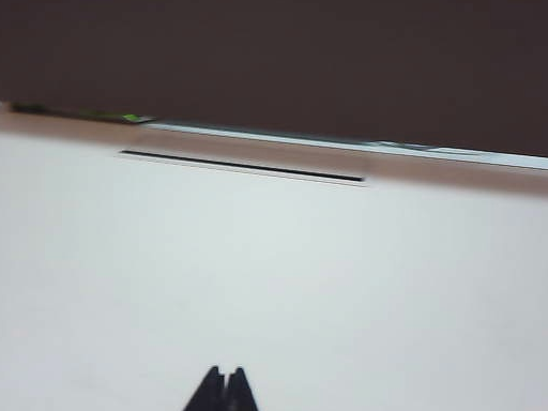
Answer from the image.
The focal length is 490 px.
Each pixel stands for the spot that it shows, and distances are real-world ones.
Point (93, 156) and point (379, 39) are 45.0 cm apart.
Out of point (526, 313) and point (174, 45), closest to the camera is point (526, 313).
Between point (93, 156) and point (75, 358), the object deeper in the scene is point (93, 156).
Looking through the camera, point (209, 76) is about 78.7 cm away.
The camera sees point (352, 317) at a depth of 40.1 cm.
In this image, the depth of point (379, 39) is roughly 69.6 cm.
Point (75, 358) and point (526, 313) are 36.1 cm apart.
